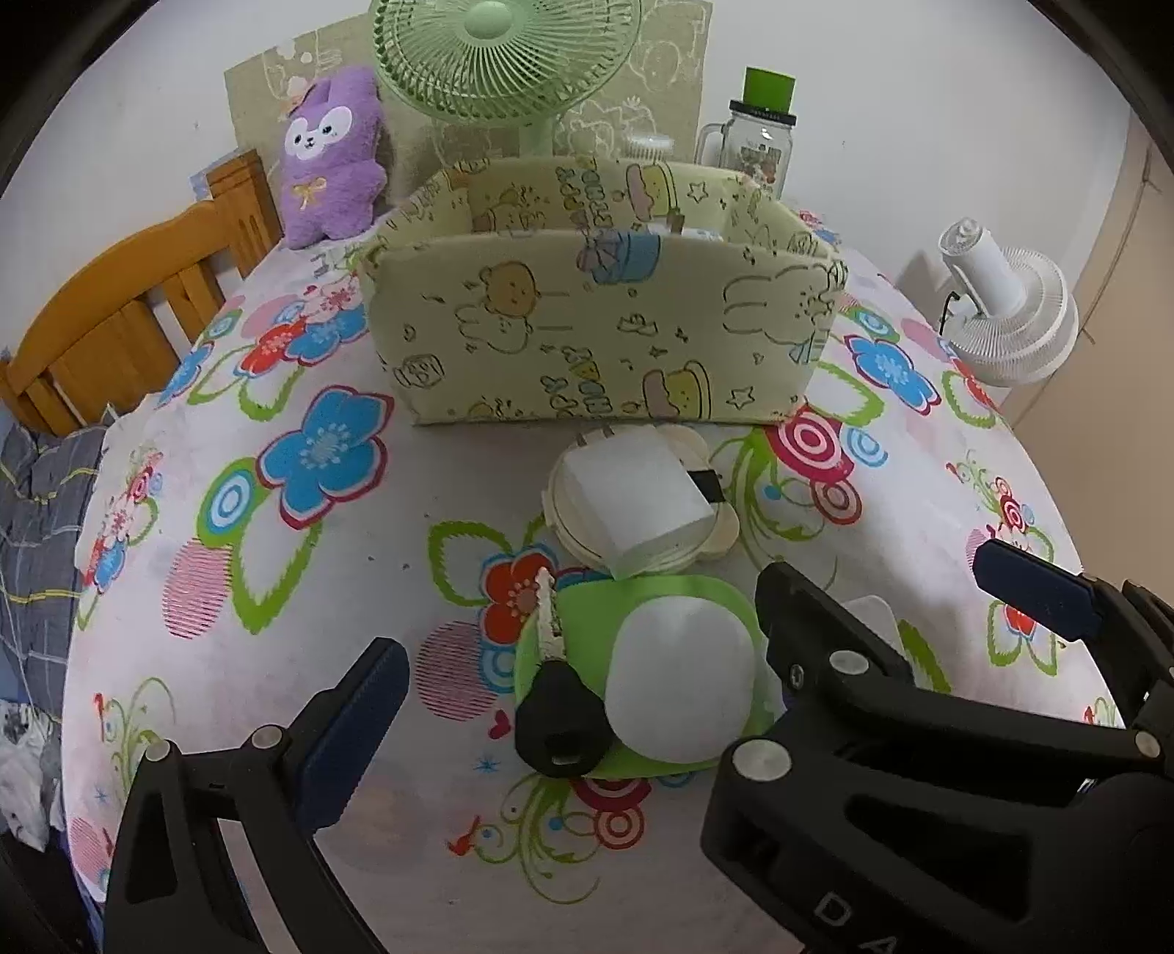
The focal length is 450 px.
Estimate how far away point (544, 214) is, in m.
0.246
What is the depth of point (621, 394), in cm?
19.8
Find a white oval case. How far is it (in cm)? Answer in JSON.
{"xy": [679, 683], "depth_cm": 13.0}
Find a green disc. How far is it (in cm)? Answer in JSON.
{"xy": [588, 624], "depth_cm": 15.9}
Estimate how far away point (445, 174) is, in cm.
20.5
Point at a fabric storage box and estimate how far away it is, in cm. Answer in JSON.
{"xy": [602, 323], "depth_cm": 16.4}
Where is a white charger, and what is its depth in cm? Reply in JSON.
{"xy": [639, 500], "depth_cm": 15.6}
